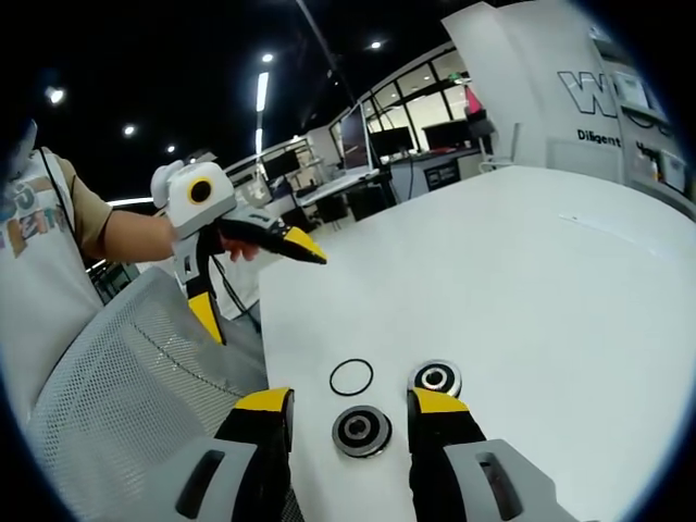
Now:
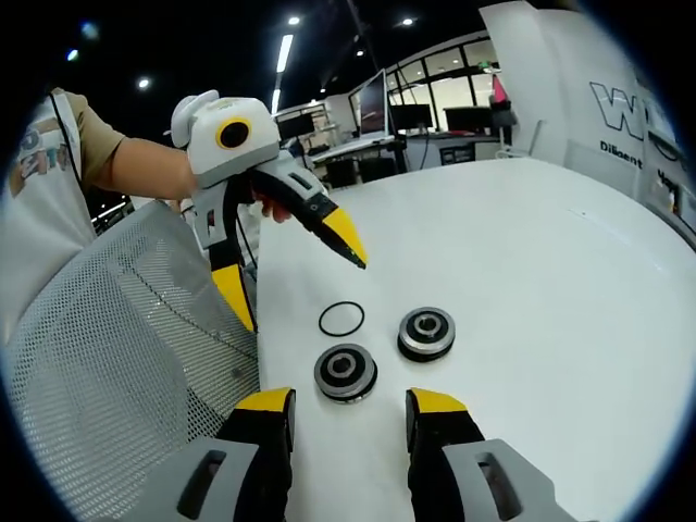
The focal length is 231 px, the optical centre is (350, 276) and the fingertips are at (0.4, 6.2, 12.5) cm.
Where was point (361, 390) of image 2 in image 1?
[377, 448]
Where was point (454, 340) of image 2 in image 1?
[460, 388]
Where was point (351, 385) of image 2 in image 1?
[368, 445]
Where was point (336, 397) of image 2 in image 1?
[355, 456]
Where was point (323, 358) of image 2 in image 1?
[339, 421]
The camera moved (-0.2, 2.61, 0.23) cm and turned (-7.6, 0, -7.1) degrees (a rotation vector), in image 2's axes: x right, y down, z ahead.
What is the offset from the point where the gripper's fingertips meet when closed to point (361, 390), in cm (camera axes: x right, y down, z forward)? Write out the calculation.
Same point in image 1: (377, 448)
Lens distortion: too large to triangulate
Estimated depth: about 13.5 cm
Right of the camera: about 0.7 cm
Down from the camera: about 7.3 cm
From the fingertips = (right, down, depth) - fingertips = (0.7, 7.3, 13.5) - (0.4, 6.2, 12.5) = (0.3, 1.1, 1.0) cm
Between the fingers? maybe
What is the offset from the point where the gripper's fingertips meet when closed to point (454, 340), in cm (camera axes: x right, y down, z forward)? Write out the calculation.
Same point in image 1: (460, 388)
Lens distortion: too large to triangulate
Estimated depth: about 14.9 cm
Right of the camera: about 7.4 cm
Down from the camera: about 4.6 cm
From the fingertips = (right, down, depth) - fingertips = (7.4, 4.6, 14.9) - (0.4, 6.2, 12.5) = (7.0, -1.6, 2.4) cm
Between the fingers? no
